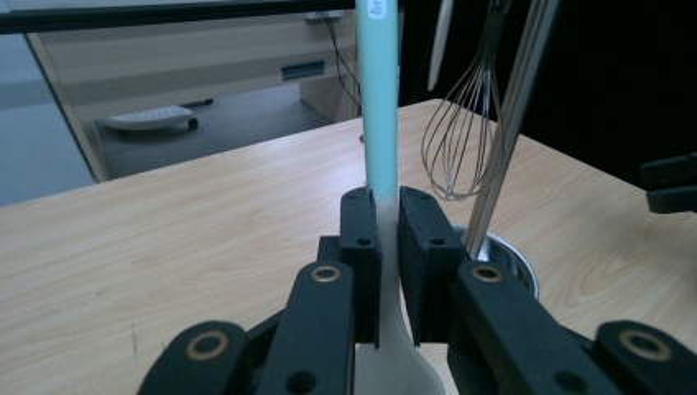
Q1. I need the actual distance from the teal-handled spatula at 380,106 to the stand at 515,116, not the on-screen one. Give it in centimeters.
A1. roughly 20.6 cm

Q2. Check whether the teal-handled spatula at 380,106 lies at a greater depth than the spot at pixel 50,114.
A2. no

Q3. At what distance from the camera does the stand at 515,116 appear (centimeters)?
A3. roughly 26.4 cm

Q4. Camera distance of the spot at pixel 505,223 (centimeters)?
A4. roughly 44.5 cm

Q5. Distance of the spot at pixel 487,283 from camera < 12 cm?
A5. yes

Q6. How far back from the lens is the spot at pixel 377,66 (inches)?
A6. roughly 3.8 in

